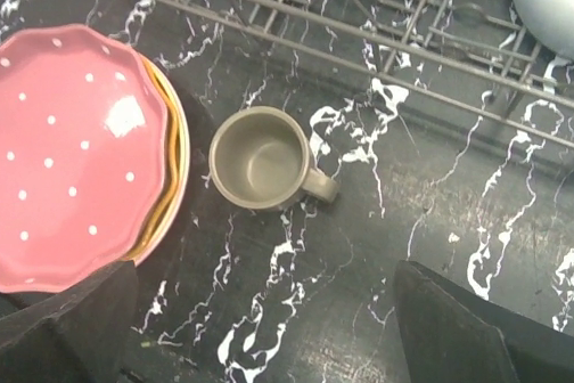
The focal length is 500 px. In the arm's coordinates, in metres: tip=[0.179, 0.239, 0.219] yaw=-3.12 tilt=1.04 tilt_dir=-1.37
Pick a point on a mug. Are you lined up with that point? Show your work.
Mug: at (264, 173)
Spot straight below the gripper: (340, 273)
Error right in the picture ≈ -0.051 m
Error up in the picture ≈ 0.072 m
Picture right, in the arm's axes = (cos(yaw), sin(yaw)) = (cos(-3.12), sin(-3.12)) = (-1.000, -0.022)
Picture up, in the arm's axes = (-sin(yaw), cos(yaw)) = (0.022, -1.000)
Move = error right · picture right + error up · picture up = -0.051 · (-1.000, -0.022) + 0.072 · (0.022, -1.000) = (0.053, -0.071) m
Goal = tip + move = (0.179, 0.239) + (0.053, -0.071) = (0.232, 0.168) m
Length of the move = √(0.053² + (-0.071)²) = 0.089 m
Lined up (within 0.02 m)? 0.089 ≥ 0.02, so no
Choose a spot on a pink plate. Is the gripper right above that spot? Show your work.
Pink plate: at (47, 165)
Spot straight below the gripper: (340, 273)
Error right in the picture ≈ -0.207 m
Error up in the picture ≈ 0.079 m
Picture right, in the arm's axes = (cos(yaw), sin(yaw)) = (cos(-3.12), sin(-3.12)) = (-1.000, -0.022)
Picture up, in the arm's axes = (-sin(yaw), cos(yaw)) = (0.022, -1.000)
Move = error right · picture right + error up · picture up = -0.207 · (-1.000, -0.022) + 0.079 · (0.022, -1.000) = (0.209, -0.074) m
Goal = tip + move = (0.179, 0.239) + (0.209, -0.074) = (0.388, 0.165) m
Length of the move = √(0.209² + (-0.074)²) = 0.222 m
Lined up (within 0.02 m)? 0.222 ≥ 0.02, so no
